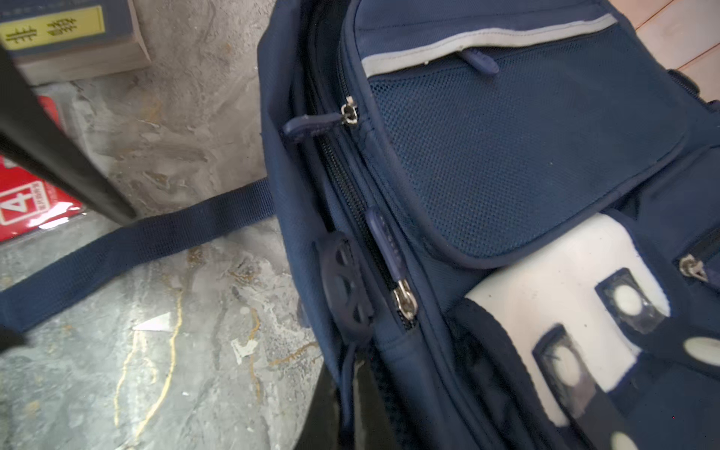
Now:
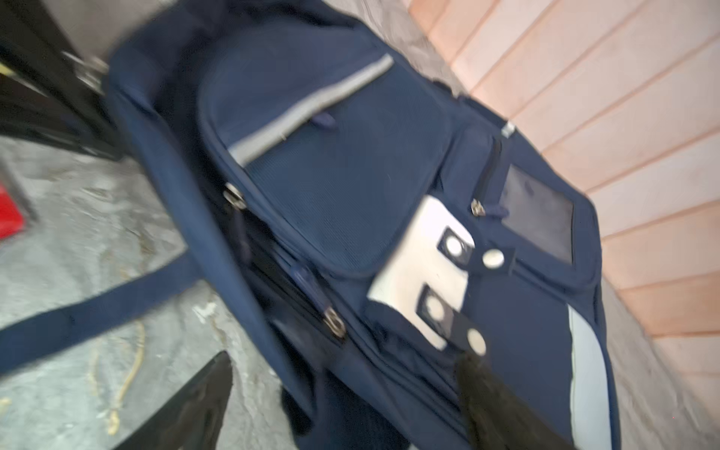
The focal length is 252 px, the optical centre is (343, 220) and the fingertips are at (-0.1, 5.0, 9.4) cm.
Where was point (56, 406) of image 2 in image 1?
[78, 426]
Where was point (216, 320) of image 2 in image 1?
[255, 365]
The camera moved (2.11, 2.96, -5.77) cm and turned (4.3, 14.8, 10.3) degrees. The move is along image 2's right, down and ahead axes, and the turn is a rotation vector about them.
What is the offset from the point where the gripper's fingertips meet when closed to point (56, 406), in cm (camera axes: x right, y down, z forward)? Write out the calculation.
Match in image 1: (78, 426)
Lens distortion: small
Corrected for the turn = (78, 426) rotated by (-4.3, -14.8, -10.3) degrees = (-82, 637)
Shift in y = 637 - 406 = 231 px
Pixels from centre = 637 - 220 = 417 px
Depth = (focal length × move down - pixels from centre × move ahead) / shift = (252 × 2.96 - 417 × (-5.77)) / 231 = (745.92 - (-2406.09)) / 231 = 3152.01 / 231 = 13.6 cm
Right of the camera ≈ -15.5 cm
Down from the camera ≈ 9.5 cm
Offset = (right, down, depth) - fingertips = (-15.5, 9.5, 13.6) - (-0.1, 5.0, 9.4) = (-15.4, 4.5, 4.2) cm
Is that point where the fingertips would close? no
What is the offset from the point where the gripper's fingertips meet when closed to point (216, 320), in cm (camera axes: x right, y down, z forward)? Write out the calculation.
Match in image 1: (255, 365)
Lens distortion: small
Corrected for the turn = (255, 365) rotated by (-4.3, -14.8, -10.3) degrees = (202, 435)
Shift in y = 435 - 320 = 115 px
Pixels from centre = 435 - 220 = 215 px
Depth = (focal length × move down - pixels from centre × move ahead) / shift = (252 × 2.96 - 215 × (-5.77)) / 115 = (745.92 - (-1240.55)) / 115 = 1986.47 / 115 = 17.3 cm
Right of the camera ≈ -8.6 cm
Down from the camera ≈ 6.5 cm
Offset = (right, down, depth) - fingertips = (-8.6, 6.5, 17.3) - (-0.1, 5.0, 9.4) = (-8.5, 1.5, 7.9) cm
Is that point where the fingertips would close? no
